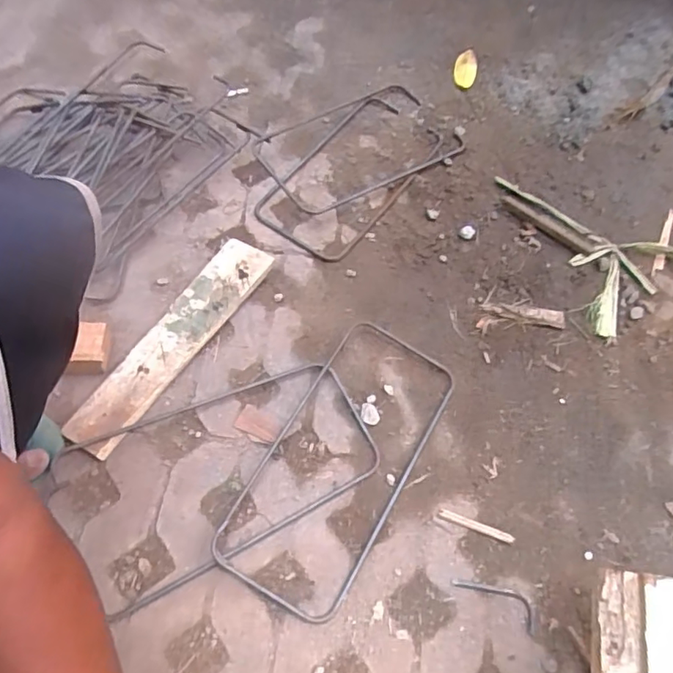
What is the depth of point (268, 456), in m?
0.675
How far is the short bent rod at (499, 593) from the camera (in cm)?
62.1
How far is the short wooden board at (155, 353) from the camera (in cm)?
74.1
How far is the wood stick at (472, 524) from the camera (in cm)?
65.8
